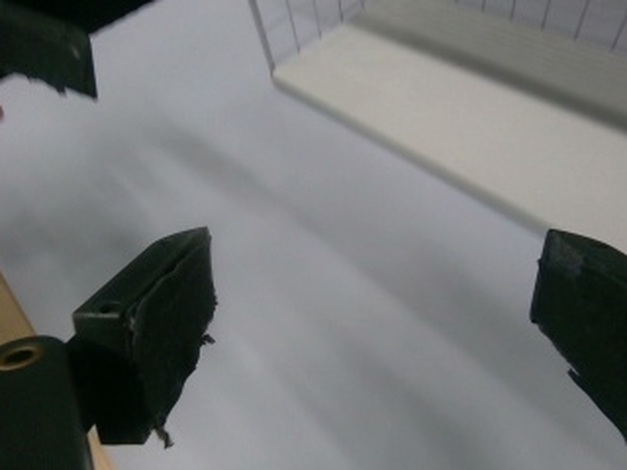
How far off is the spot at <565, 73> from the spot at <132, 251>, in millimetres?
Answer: about 305 mm
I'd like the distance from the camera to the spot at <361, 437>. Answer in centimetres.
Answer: about 18.9 cm
